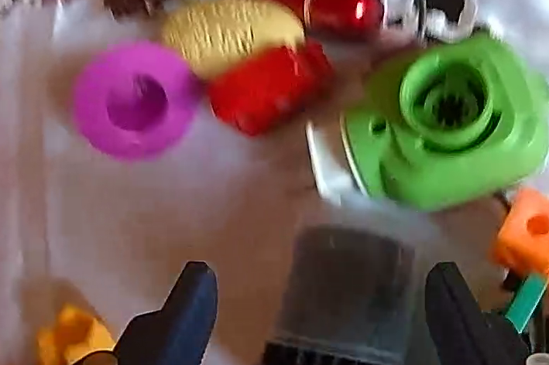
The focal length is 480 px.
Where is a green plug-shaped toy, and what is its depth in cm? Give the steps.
Position in the image: (452, 123)
Opposite edges: (426, 50), (472, 198)
Size in pixels = sqrt((472 - 426)**2 + (198 - 50)**2) = 155 px
Actual size ~ 4.7 cm
Depth = focal length * actual size / size in pixels = 480 * 4.7 / 155 = 14.6 cm
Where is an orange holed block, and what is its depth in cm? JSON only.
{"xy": [530, 241], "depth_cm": 12.7}
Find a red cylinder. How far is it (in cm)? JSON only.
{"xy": [336, 8], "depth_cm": 18.4}
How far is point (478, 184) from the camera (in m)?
0.136
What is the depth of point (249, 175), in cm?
19.6
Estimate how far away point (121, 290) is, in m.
0.199
